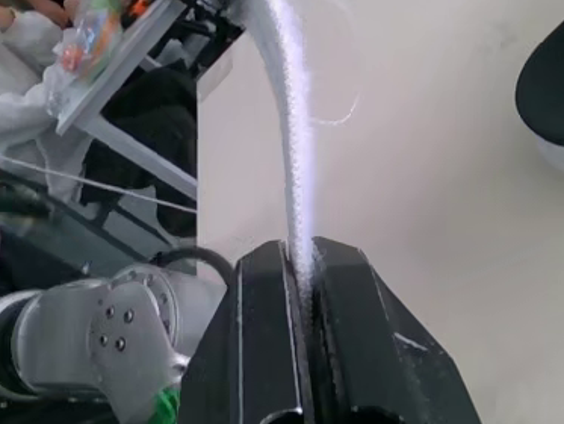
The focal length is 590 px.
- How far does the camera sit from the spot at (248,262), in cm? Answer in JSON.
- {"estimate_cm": 8.2}
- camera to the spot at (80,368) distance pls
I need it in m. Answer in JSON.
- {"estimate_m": 0.265}
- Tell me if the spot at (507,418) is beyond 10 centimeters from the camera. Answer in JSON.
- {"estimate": true}
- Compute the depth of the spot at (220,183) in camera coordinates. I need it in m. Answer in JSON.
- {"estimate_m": 0.491}
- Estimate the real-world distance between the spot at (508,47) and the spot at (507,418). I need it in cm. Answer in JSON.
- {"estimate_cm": 20.5}
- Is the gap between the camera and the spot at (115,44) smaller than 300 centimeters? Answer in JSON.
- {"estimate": true}
